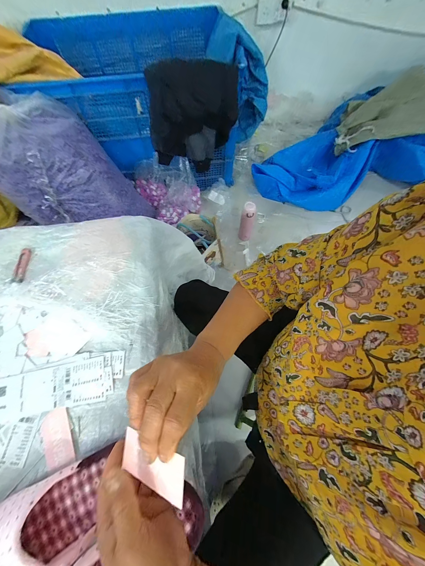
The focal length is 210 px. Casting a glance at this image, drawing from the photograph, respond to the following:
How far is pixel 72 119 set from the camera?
760 millimetres

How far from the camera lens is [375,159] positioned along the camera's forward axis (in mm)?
1101

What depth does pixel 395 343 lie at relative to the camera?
171 mm

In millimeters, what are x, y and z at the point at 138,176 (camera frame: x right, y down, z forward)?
(-364, -524, 1030)

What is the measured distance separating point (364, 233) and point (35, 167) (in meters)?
0.96

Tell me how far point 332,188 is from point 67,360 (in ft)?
4.27

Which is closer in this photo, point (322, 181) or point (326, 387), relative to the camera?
point (326, 387)

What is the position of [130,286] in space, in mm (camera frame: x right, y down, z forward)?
(-168, 8, 430)

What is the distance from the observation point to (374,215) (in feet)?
0.64

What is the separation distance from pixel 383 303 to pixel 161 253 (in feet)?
1.55

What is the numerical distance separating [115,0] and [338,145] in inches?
50.82

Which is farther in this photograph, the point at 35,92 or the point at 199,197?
the point at 199,197

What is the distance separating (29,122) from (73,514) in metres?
1.03

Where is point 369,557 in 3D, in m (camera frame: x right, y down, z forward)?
(0.133, 0.233, 0.179)

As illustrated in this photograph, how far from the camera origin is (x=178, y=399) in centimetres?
21.7

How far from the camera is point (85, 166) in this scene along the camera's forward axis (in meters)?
0.78

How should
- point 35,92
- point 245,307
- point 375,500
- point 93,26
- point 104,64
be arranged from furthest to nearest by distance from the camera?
point 104,64
point 93,26
point 35,92
point 245,307
point 375,500

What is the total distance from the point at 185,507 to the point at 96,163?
3.324 ft

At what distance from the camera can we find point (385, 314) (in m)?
0.18

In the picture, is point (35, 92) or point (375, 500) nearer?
point (375, 500)

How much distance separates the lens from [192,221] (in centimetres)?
92.7

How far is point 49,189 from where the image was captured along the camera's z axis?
765 millimetres

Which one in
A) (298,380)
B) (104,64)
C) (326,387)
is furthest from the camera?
(104,64)
